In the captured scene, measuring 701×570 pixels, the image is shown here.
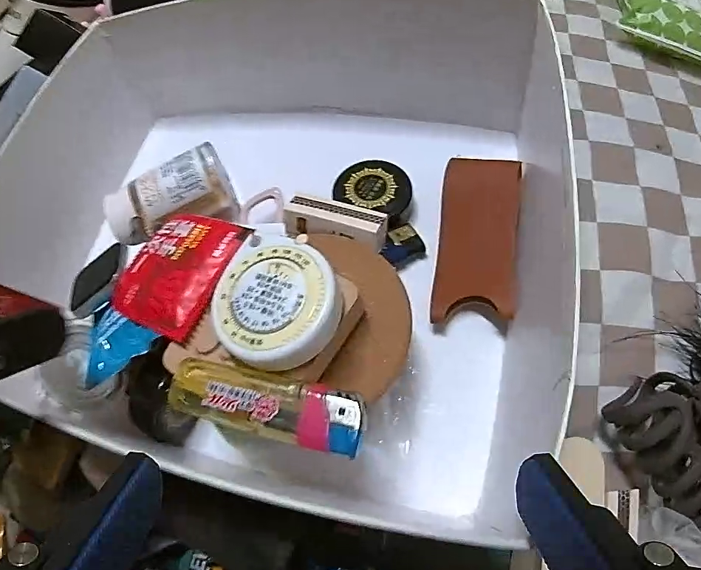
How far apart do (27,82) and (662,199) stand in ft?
1.683

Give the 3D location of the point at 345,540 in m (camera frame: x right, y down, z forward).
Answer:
(-0.002, 0.126, 0.202)

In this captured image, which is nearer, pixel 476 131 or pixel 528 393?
pixel 528 393

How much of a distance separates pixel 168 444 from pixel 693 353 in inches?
12.40

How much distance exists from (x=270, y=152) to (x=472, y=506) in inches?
10.51

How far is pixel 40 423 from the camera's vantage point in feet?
0.750

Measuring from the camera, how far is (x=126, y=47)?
28.6cm

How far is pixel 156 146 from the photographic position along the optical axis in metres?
0.349

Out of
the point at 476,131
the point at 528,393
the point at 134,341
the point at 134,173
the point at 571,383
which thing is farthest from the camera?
the point at 134,173

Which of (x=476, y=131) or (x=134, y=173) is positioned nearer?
(x=476, y=131)

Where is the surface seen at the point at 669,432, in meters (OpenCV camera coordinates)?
(0.152, 0.065, 0.169)

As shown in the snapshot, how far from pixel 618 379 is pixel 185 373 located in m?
0.227

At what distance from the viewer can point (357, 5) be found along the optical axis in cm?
23.6

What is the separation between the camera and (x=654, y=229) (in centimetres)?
26.4

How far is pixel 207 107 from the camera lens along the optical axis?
1.132 feet

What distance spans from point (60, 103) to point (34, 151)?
0.041 m

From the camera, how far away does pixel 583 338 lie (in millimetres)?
239

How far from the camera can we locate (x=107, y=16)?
346 millimetres

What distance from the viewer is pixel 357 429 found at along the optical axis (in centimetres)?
14.9

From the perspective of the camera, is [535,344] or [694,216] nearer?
[535,344]

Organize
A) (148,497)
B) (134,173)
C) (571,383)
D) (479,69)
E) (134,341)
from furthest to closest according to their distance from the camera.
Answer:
(134,173) > (479,69) > (134,341) > (571,383) > (148,497)

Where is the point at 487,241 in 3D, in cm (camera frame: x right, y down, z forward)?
(7.6, -2.5, 24.6)

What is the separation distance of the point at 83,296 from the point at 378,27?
0.769 ft
